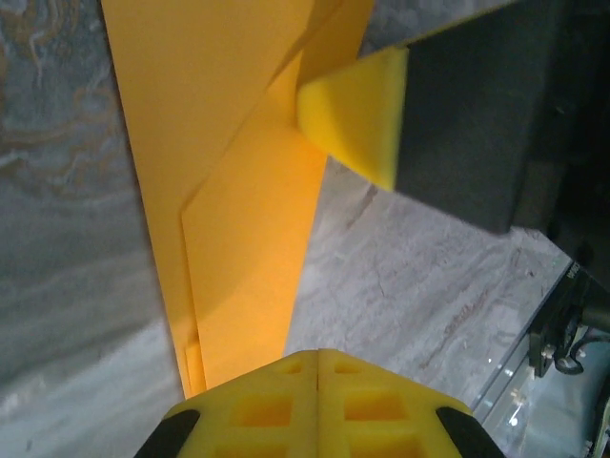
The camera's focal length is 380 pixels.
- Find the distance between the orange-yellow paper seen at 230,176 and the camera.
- Roughly 10.8 centimeters.
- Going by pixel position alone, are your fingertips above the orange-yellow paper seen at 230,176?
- No.
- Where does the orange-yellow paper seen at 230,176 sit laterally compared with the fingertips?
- It comes to 2.5 centimeters to the left.
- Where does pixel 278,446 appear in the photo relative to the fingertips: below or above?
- Pixel 278,446 appears below the fingertips in the photo.
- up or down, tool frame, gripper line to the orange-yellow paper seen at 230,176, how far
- Go 3.9 centimeters up.
